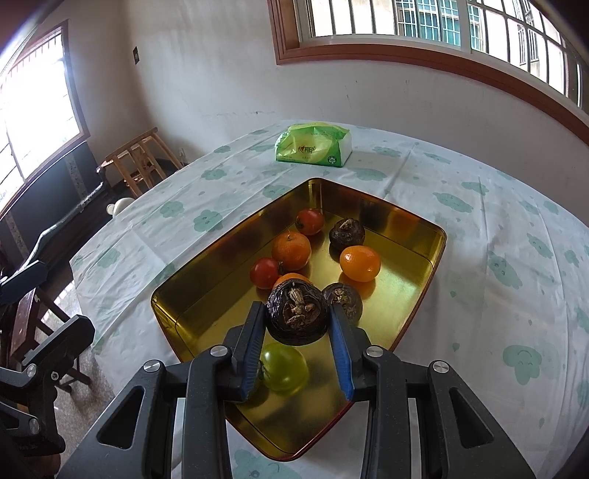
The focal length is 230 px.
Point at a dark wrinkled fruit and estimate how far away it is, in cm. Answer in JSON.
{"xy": [297, 306], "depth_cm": 11.0}
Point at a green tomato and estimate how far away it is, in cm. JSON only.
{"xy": [285, 370], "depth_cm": 14.1}
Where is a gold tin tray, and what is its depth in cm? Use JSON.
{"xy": [209, 295], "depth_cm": 22.6}
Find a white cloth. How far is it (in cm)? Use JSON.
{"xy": [483, 305], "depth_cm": 17.3}
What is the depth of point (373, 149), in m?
0.45
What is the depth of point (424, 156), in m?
0.41
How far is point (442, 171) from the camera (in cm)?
36.9
